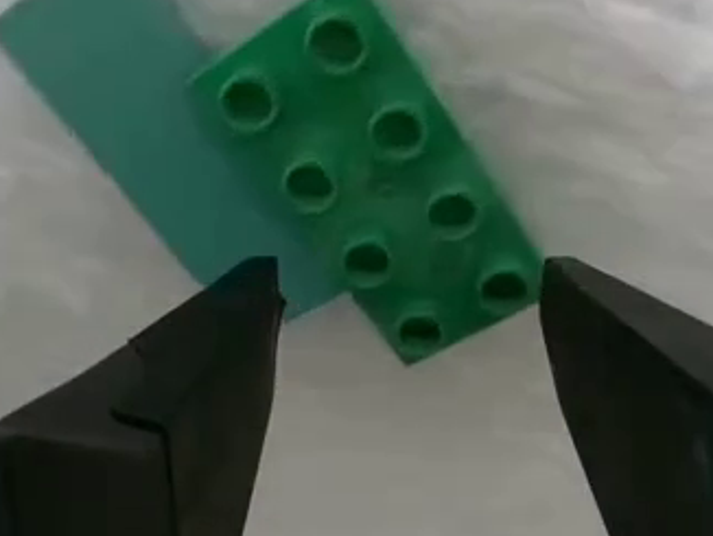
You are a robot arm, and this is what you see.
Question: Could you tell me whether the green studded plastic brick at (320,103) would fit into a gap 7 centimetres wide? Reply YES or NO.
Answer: YES

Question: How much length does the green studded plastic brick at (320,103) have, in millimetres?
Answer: Best guess, 62 millimetres.

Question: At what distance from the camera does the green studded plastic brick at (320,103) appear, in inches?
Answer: It's roughly 4.3 inches from the lens.

